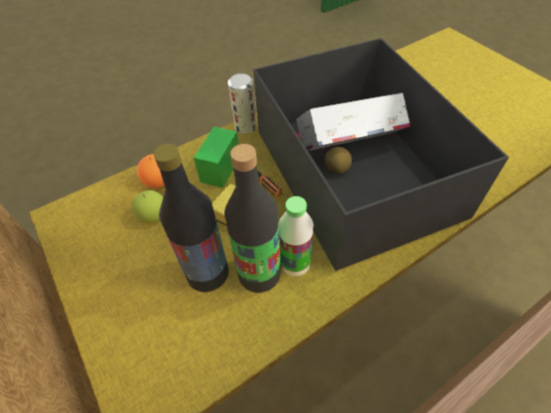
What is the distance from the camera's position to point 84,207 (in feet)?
2.679

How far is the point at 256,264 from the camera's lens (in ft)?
2.005

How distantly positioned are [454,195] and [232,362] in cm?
45.3

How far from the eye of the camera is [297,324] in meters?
0.653

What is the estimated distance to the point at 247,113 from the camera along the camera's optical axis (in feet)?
2.905

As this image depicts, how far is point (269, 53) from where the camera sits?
106.96 inches

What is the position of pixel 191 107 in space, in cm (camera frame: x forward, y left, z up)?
(237.9, 50.4, 59.0)

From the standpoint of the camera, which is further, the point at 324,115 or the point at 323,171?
the point at 323,171

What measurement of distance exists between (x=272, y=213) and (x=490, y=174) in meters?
0.386

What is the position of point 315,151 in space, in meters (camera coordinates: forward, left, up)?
(0.891, -0.090, 0.124)

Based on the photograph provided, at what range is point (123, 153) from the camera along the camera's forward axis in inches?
84.93

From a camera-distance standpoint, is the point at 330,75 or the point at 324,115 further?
the point at 330,75

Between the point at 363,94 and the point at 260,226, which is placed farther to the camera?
the point at 363,94

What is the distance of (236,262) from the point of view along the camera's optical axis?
637mm

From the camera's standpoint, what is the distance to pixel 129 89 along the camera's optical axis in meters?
2.504

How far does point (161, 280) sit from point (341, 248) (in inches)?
12.66

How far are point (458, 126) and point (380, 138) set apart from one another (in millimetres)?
213
